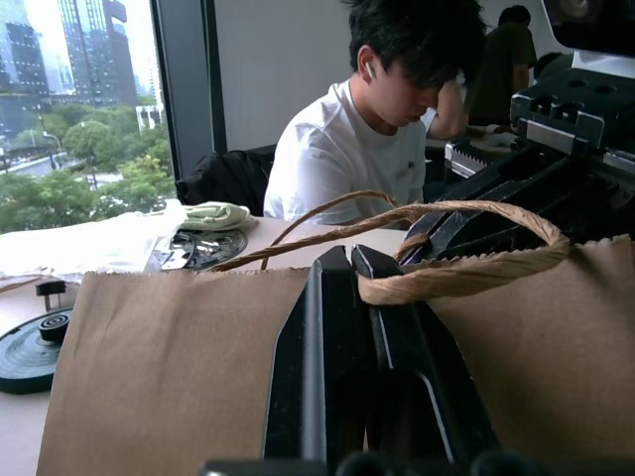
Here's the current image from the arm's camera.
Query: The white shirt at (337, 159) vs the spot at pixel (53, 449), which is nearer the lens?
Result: spot at pixel (53, 449)
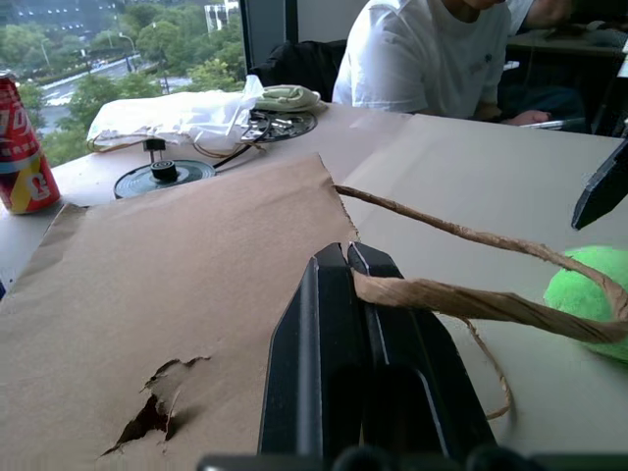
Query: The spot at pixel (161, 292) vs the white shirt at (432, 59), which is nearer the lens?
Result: spot at pixel (161, 292)
